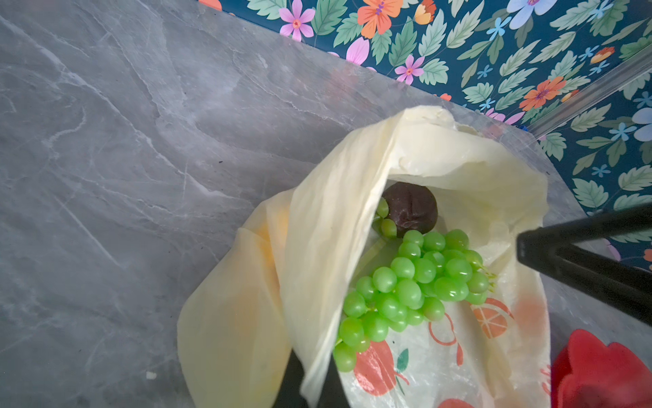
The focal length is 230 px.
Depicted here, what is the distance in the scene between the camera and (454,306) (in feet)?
0.766

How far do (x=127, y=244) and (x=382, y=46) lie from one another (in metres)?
0.472

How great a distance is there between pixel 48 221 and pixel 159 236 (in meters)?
0.063

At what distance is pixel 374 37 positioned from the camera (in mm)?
408

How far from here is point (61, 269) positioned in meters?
0.139

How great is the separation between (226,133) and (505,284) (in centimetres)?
30.2

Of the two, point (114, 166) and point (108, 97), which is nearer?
point (114, 166)

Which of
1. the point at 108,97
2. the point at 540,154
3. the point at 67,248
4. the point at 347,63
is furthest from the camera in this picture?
the point at 540,154

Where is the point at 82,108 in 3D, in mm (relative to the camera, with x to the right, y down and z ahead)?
(-193, -74, 187)

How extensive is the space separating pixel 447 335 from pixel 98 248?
0.957 ft

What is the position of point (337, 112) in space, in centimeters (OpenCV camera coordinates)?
(2.9, -12.1, 32.1)

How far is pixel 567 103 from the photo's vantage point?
1.929ft

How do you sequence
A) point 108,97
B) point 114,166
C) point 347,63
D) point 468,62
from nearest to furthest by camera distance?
point 114,166 < point 108,97 < point 347,63 < point 468,62

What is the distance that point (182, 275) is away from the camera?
0.162 m

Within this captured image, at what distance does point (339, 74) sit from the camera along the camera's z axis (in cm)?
37.2

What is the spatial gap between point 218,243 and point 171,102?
14.4 cm

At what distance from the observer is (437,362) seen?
20.2cm

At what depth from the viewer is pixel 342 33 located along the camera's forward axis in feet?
1.298

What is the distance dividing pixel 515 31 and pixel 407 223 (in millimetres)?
479

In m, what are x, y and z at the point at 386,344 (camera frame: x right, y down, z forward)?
(0.060, 0.112, 0.194)

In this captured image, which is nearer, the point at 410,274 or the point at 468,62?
the point at 410,274

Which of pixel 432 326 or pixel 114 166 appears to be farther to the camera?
pixel 432 326

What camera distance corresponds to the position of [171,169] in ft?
0.634
